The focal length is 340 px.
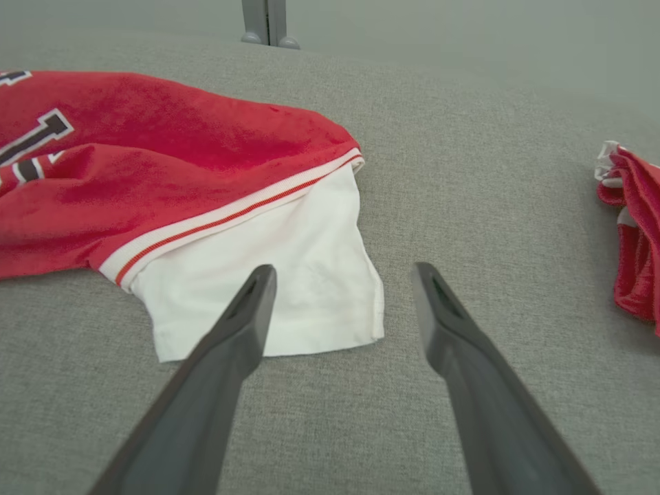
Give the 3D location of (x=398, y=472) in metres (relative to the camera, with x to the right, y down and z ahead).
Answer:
(0.031, 0.103, 0.153)

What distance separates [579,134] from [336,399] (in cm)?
31.7

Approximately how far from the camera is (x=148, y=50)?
31.6 centimetres

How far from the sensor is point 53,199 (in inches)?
6.61

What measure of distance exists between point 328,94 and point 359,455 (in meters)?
0.268

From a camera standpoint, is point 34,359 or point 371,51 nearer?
point 34,359

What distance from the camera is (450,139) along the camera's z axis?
0.275m

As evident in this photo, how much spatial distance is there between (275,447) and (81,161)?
0.172m

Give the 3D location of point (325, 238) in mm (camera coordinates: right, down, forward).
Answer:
(-2, -5, 185)

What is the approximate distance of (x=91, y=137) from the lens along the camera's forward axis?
0.182 meters

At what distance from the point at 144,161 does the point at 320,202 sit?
9.7 cm

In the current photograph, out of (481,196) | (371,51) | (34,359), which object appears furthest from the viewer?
(371,51)

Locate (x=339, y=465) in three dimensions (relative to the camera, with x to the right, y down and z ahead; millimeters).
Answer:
(4, 99, 153)

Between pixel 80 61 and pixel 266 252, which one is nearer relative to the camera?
pixel 266 252

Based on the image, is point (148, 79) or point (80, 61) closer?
point (148, 79)

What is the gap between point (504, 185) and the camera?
0.820 feet

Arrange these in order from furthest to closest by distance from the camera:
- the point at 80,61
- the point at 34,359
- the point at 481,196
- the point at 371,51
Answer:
the point at 371,51 → the point at 80,61 → the point at 481,196 → the point at 34,359

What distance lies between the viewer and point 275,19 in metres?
0.589

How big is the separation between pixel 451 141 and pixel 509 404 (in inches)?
9.74

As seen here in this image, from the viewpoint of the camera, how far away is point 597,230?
0.236 meters

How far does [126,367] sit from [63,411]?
0.106ft

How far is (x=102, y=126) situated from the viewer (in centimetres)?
18.1

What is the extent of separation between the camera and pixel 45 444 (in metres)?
0.148
